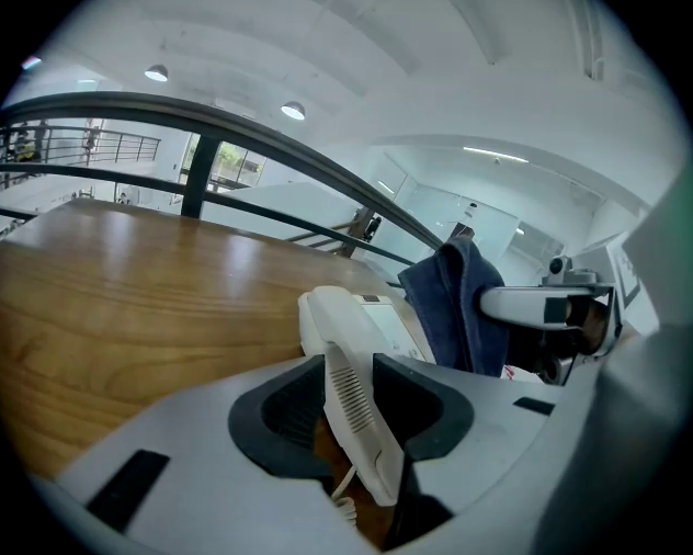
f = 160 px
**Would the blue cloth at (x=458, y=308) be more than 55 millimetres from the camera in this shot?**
Yes.

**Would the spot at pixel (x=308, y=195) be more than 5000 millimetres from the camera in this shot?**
No.

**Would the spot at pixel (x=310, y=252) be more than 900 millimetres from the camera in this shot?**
No.

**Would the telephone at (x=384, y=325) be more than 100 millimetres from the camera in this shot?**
Yes.

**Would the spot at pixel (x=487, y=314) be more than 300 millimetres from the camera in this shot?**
No.

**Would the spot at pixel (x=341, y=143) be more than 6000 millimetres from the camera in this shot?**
No.

